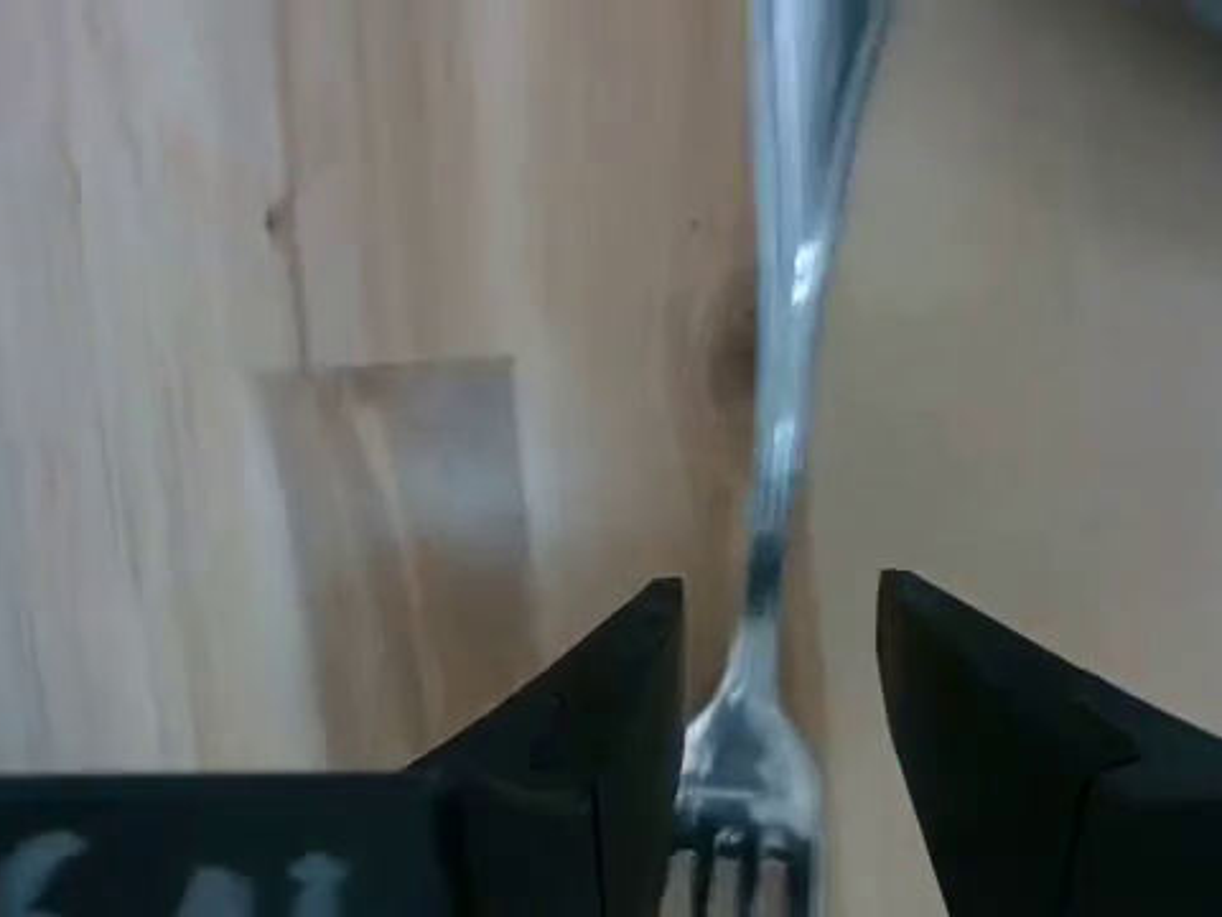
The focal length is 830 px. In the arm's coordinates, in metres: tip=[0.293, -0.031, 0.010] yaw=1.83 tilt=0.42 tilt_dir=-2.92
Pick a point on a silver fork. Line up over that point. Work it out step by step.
Silver fork: pixel (752, 788)
Going straight down, the gripper lands at: (764, 599)
Error right in the picture ≈ -0.002 m
Error up in the picture ≈ -0.028 m
Picture right, in the arm's axes = (cos(yaw), sin(yaw)) = (cos(1.83), sin(1.83)) = (-0.256, 0.967)
Picture up, in the arm's axes = (-sin(yaw), cos(yaw)) = (-0.967, -0.256)
Move = error right × picture right + error up × picture up = -0.002 × (-0.256, 0.967) + (-0.028) × (-0.967, -0.256) = (0.028, 0.005) m
Goal = tip + move = (0.293, -0.031) + (0.028, 0.005) = (0.321, -0.026) m
Length of the move = √(0.028² + 0.005²) = 0.028 m
Lined up before the move (within 0.02 m)? 0.028 ≥ 0.02, so no
